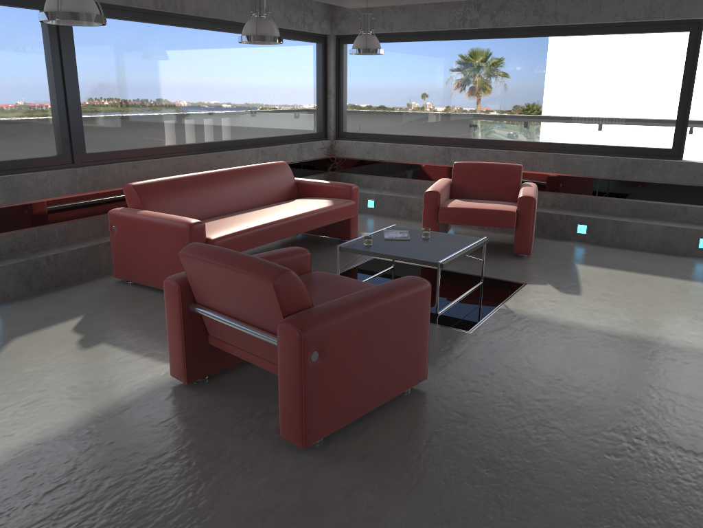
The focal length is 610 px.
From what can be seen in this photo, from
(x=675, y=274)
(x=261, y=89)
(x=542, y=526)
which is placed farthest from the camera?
(x=261, y=89)

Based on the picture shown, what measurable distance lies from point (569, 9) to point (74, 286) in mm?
6117

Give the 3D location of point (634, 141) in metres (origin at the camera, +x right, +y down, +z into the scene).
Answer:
(3.34, -1.44, 7.18)

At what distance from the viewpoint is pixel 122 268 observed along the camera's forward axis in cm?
540

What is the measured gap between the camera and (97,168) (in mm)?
5888

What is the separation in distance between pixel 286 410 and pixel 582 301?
126 inches

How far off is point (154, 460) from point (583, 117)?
648cm

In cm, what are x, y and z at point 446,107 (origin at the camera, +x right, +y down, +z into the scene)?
(130, -213, 831)

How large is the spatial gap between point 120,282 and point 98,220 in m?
0.86

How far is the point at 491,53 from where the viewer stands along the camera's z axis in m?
7.82

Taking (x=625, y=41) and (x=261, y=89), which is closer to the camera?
(x=625, y=41)

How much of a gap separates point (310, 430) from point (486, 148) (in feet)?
19.7

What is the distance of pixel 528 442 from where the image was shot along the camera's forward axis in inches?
121

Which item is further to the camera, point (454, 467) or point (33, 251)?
point (33, 251)

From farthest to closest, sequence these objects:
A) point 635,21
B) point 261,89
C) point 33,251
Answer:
point 261,89, point 635,21, point 33,251

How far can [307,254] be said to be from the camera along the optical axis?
13.4 ft

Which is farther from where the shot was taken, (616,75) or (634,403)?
(616,75)

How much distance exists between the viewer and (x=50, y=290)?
5283mm

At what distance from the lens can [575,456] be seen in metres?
2.95

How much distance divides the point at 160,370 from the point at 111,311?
1250mm

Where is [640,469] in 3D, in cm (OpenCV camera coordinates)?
(136, 96, 285)

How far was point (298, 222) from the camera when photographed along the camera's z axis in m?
5.93

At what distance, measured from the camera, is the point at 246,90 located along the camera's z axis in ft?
25.2
